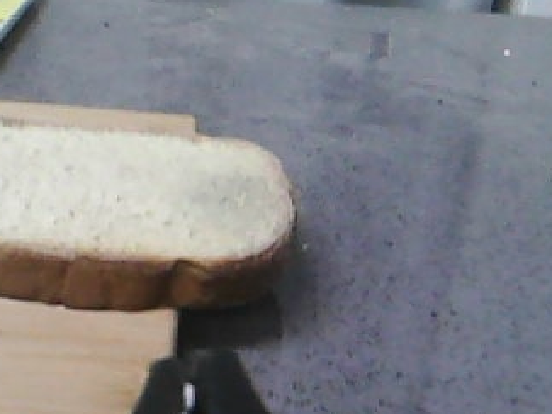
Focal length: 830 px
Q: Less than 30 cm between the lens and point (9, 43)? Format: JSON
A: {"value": false}
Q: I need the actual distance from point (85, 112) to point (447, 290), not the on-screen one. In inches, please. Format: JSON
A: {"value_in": 7.5}
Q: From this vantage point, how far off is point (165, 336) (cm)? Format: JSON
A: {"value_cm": 24.8}
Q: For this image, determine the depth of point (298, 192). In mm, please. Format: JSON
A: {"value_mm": 383}
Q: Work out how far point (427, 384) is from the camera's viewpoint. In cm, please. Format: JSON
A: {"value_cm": 26.7}
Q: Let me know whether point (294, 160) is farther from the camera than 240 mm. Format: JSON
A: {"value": true}
